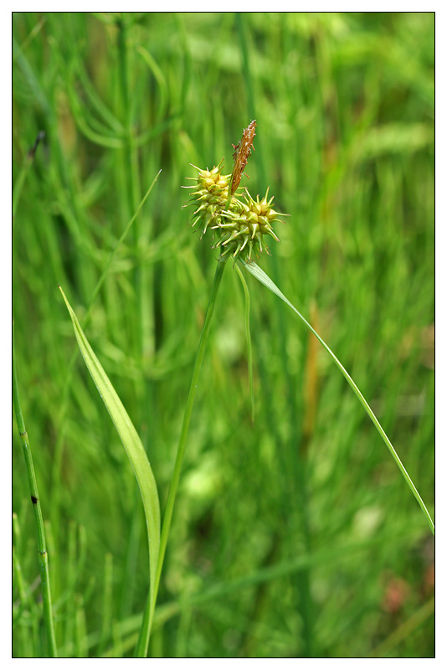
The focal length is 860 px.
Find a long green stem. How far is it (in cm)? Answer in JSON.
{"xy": [178, 468], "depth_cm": 16.6}
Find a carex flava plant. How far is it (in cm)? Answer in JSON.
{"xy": [243, 246], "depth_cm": 15.0}
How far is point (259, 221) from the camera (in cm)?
15.4
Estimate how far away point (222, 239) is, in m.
0.155
